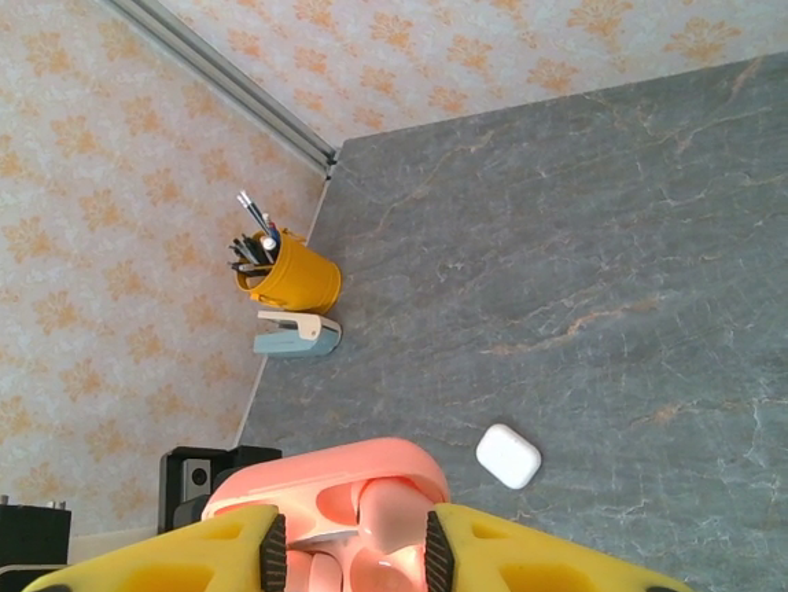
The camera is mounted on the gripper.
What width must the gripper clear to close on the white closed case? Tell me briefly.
Measured across, the white closed case comes to 2.3 inches.
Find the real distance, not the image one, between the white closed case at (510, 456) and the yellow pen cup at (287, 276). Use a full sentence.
Measured point to point, the white closed case and the yellow pen cup are 14.1 inches apart.
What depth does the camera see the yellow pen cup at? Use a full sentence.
The distance between the lens and the yellow pen cup is 27.5 inches.
